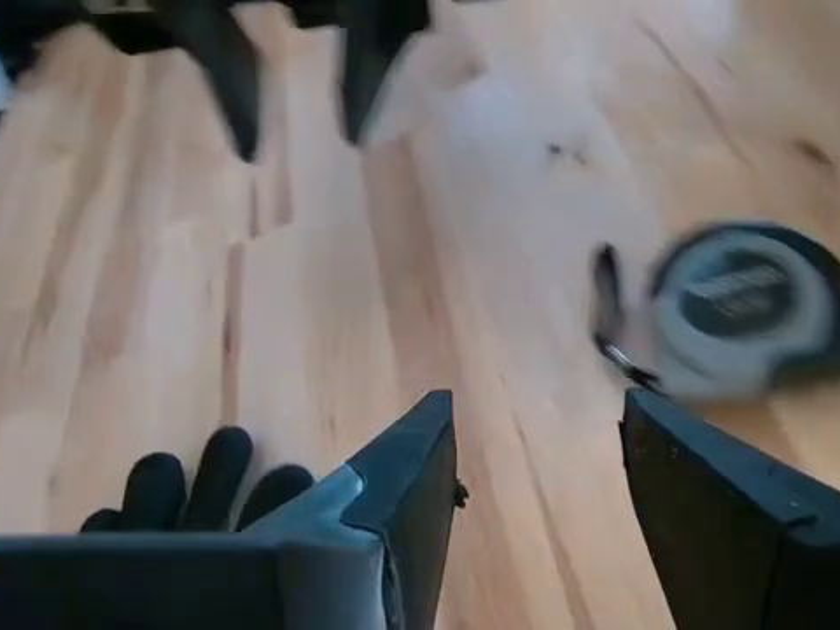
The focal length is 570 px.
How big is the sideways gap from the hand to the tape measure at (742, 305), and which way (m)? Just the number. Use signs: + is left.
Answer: -0.071
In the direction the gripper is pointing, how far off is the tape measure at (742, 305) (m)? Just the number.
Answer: 0.077
